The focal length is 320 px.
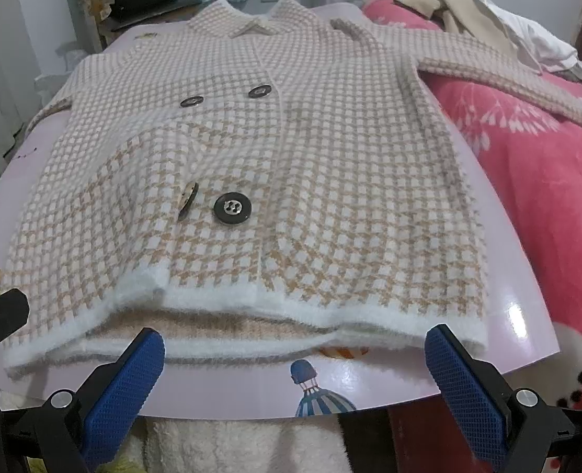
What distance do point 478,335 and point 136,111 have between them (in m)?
0.381

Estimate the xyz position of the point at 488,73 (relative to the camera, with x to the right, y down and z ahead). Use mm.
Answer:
(261, -218, 329)

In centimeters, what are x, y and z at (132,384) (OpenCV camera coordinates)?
(-4.7, 4.3, 8.0)

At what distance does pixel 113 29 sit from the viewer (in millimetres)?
850

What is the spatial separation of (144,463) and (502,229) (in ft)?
0.951

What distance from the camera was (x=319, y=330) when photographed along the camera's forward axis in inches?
6.81

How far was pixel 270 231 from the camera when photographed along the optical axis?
20.6 cm

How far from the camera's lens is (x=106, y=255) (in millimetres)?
191

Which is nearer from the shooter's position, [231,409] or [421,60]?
[231,409]

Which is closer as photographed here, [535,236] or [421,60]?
[535,236]

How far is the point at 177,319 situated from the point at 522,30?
2.546ft

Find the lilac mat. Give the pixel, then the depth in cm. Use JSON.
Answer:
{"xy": [517, 317], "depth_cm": 16.8}

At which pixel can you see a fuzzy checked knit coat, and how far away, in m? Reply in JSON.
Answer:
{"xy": [266, 150], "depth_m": 0.251}

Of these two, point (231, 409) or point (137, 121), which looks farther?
point (137, 121)

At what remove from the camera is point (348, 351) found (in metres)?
0.174

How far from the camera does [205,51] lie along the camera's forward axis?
1.356ft

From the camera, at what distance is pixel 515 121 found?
277mm

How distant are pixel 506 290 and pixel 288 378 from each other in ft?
0.503

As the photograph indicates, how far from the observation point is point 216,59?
38.5 cm
